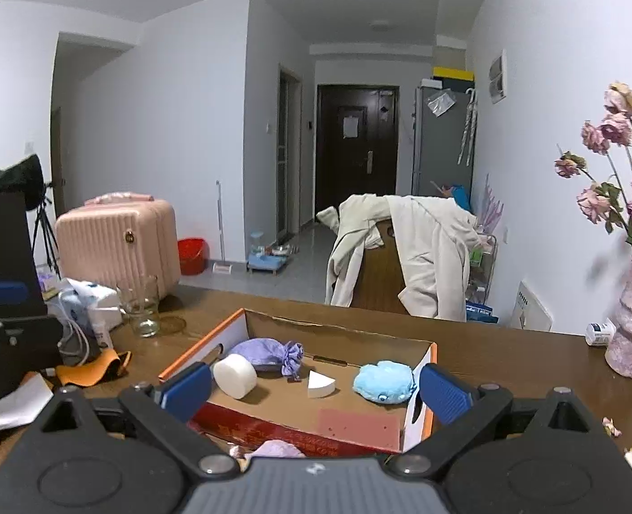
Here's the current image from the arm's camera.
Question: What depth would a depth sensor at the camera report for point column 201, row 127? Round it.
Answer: 274 centimetres

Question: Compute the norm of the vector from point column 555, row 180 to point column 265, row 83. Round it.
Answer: 274 centimetres

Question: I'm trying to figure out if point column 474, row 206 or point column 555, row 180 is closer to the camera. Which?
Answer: Point column 555, row 180

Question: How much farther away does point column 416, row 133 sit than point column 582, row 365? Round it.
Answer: 231 centimetres

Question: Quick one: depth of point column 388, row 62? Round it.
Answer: 407 centimetres

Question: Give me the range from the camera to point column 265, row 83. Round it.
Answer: 294 centimetres

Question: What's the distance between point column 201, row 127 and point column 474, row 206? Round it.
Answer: 247 centimetres

